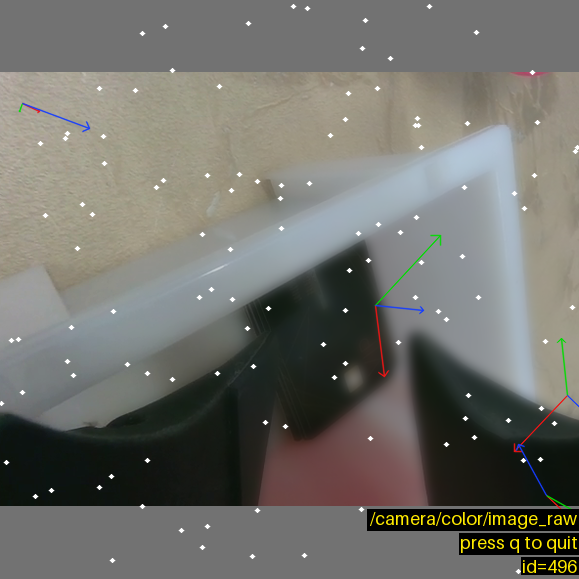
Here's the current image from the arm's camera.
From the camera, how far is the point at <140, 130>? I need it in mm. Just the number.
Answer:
140
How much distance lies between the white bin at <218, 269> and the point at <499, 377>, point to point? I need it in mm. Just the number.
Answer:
118
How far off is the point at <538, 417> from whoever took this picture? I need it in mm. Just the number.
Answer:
69
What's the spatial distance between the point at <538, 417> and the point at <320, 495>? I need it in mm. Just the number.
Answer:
112
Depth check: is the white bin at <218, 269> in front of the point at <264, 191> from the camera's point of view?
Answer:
Yes
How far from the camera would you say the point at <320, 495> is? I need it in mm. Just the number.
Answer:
160
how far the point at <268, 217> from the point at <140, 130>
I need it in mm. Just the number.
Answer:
47
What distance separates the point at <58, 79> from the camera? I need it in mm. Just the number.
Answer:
127
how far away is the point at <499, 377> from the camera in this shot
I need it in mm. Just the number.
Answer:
146
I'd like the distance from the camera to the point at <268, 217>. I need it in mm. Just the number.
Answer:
145
